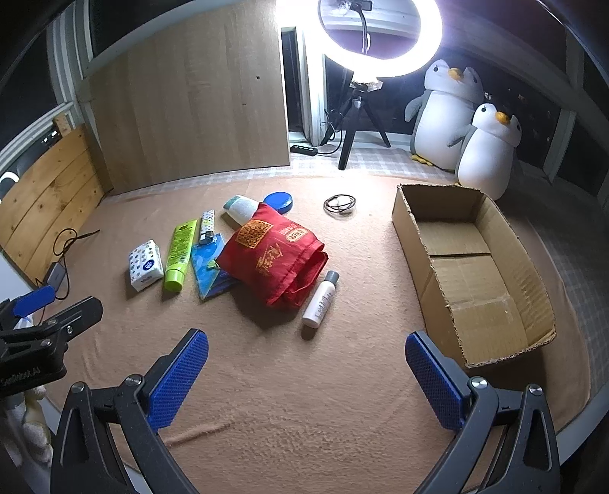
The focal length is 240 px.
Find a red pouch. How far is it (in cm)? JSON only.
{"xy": [276, 256], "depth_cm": 25.5}
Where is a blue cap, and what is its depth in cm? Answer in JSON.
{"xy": [280, 201], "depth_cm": 38.0}
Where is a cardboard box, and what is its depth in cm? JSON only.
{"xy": [480, 290], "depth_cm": 25.3}
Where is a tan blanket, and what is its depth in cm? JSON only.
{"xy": [286, 409], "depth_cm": 19.9}
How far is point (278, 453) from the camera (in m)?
0.169
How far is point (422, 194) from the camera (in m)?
0.311
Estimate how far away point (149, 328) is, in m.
0.260
